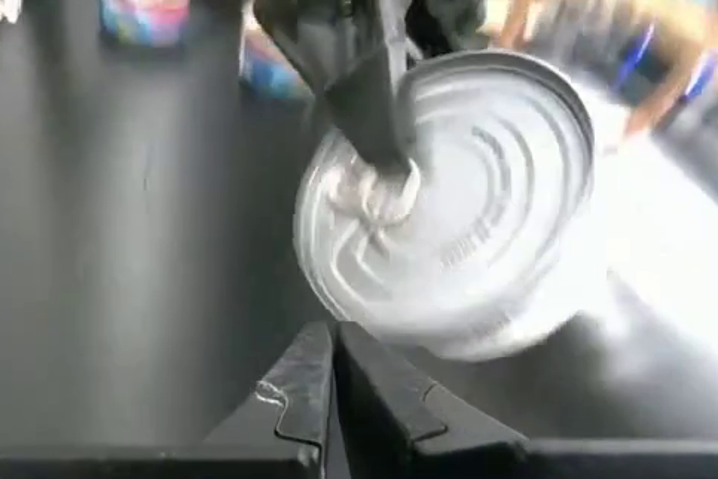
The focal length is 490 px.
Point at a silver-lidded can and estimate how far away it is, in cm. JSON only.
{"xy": [461, 281], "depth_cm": 15.1}
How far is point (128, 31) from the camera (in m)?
0.454
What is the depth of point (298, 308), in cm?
28.7
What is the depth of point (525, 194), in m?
0.147
